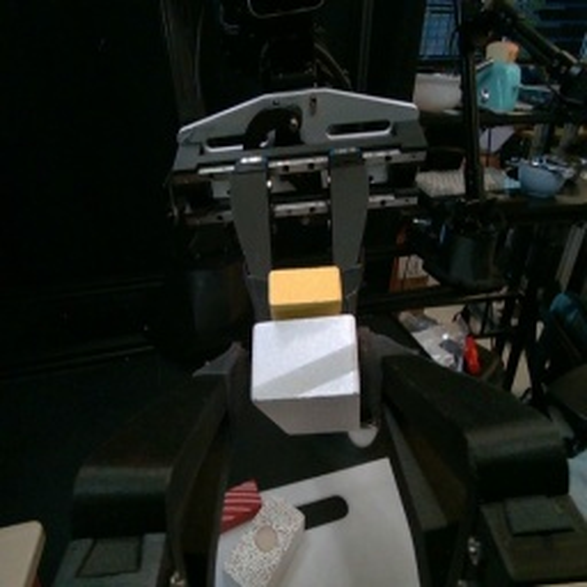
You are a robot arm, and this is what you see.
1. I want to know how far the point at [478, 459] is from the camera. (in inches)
2.9 inches
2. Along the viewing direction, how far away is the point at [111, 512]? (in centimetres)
6.8 centimetres
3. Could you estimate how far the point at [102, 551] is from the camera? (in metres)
0.068 metres
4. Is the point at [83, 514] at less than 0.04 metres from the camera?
no
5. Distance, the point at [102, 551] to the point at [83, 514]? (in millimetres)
6 millimetres
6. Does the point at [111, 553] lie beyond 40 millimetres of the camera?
yes
